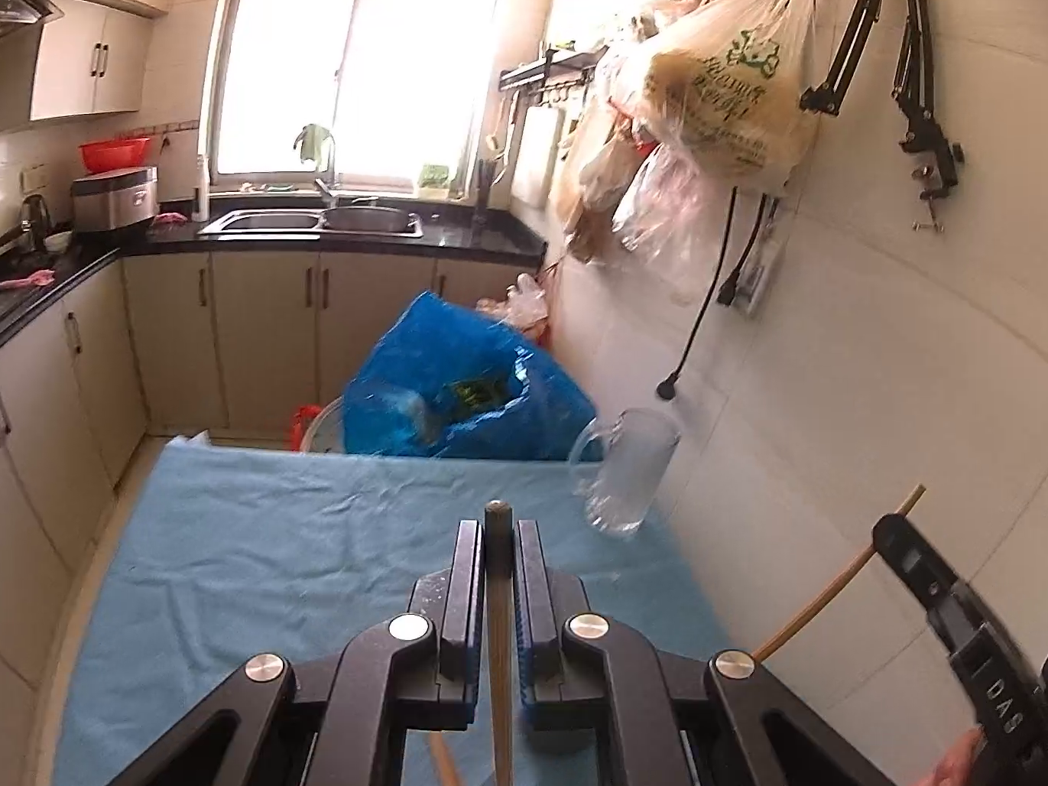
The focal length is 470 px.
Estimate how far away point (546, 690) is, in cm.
6.8
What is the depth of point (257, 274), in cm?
129.1
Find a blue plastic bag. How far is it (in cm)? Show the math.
Position in the image: (458, 391)
Endpoints: (357, 371), (575, 382)
Apparent size = √((575 − 357)² + (382 − 371)²) = 218 px
Real size ≈ 40.5 cm
Depth = focal length × real size / apparent size = 470 × 40.5 / 218 = 87.3 cm
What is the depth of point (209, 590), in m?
0.396
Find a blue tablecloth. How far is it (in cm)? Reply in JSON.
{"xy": [290, 560], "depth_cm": 45.9}
